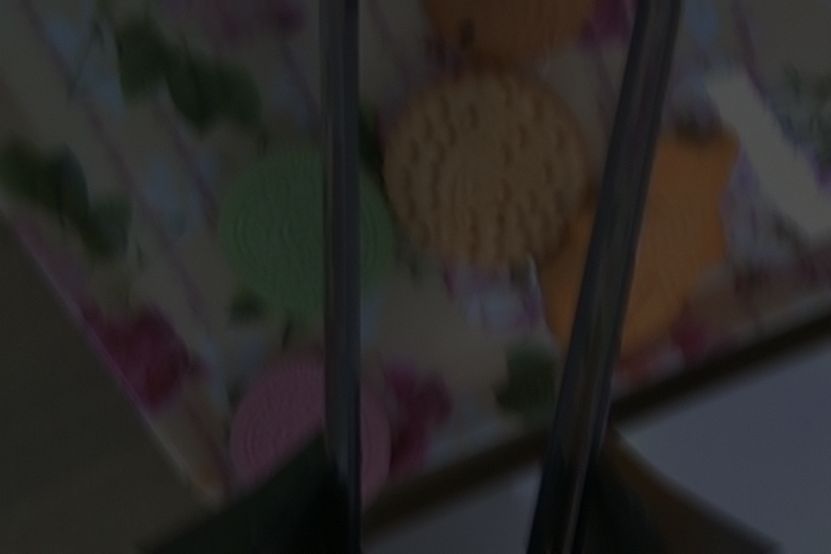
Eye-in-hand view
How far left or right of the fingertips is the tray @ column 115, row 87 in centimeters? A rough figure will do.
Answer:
left 8
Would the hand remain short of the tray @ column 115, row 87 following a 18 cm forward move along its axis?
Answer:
No
